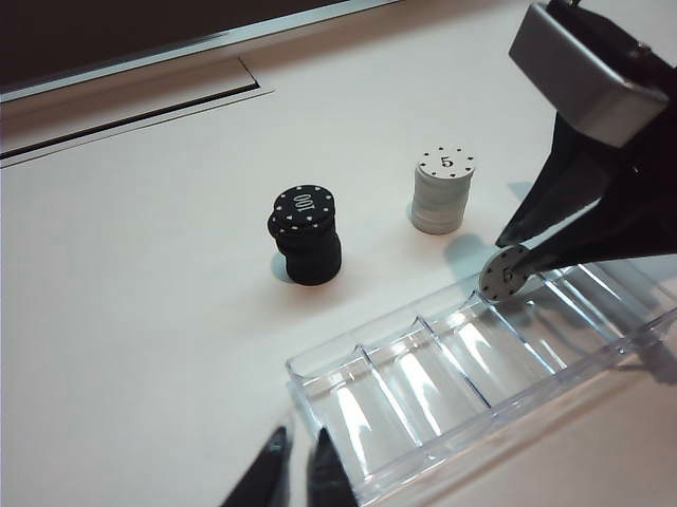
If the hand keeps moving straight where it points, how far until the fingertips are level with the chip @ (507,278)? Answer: 177 mm
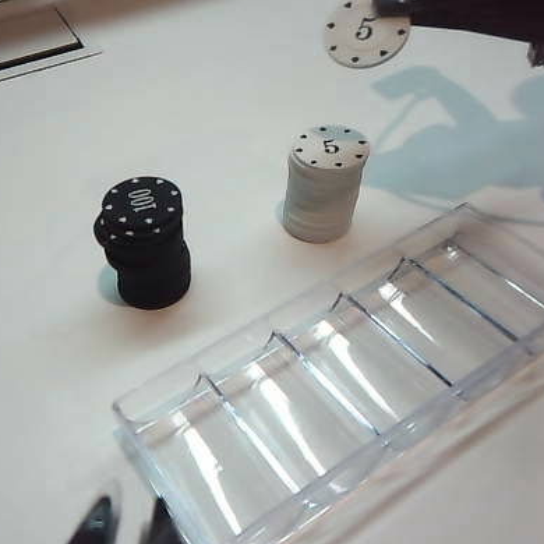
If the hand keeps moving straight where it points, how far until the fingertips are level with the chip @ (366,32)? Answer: 236 mm
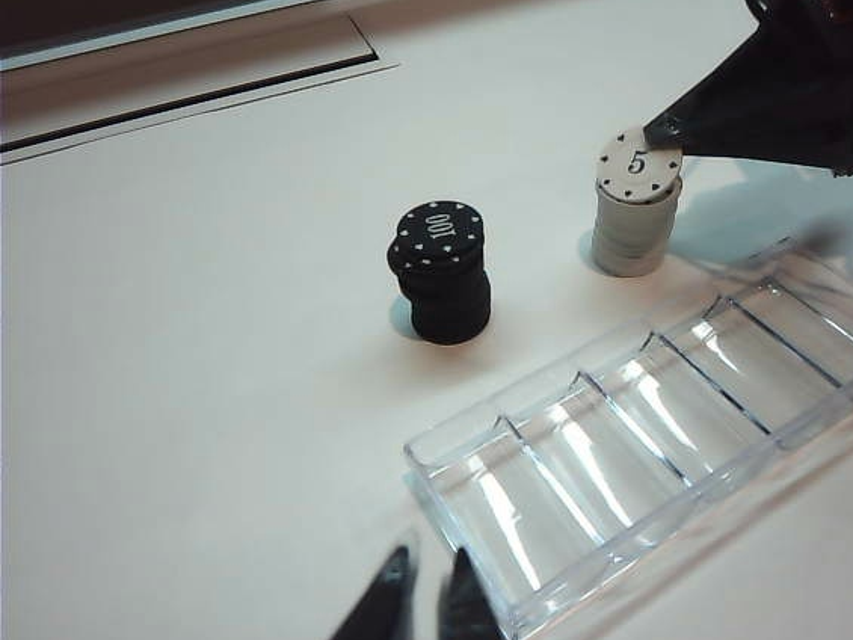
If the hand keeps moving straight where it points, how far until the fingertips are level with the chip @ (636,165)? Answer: 244 mm
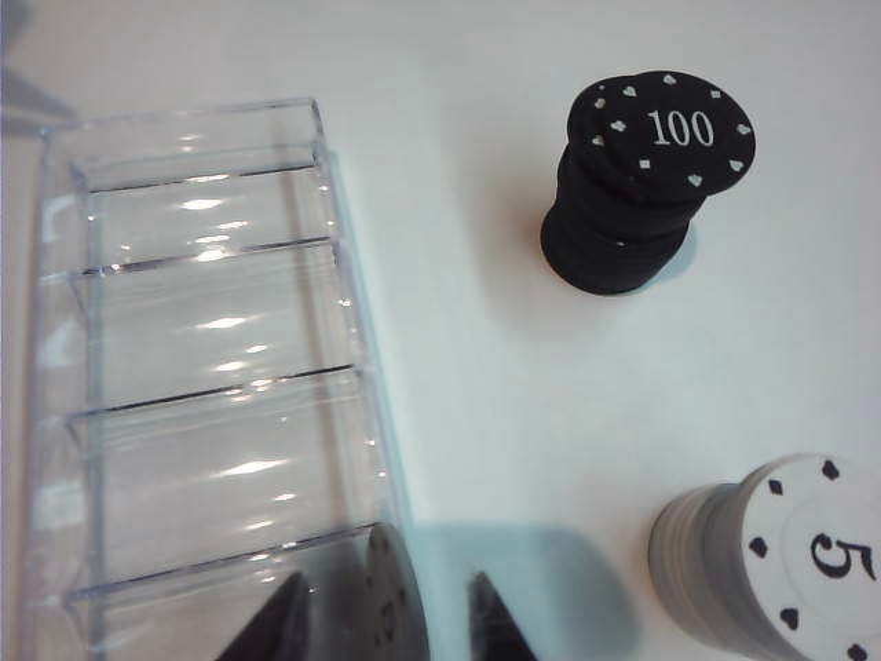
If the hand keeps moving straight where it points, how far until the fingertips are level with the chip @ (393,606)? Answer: 15 mm
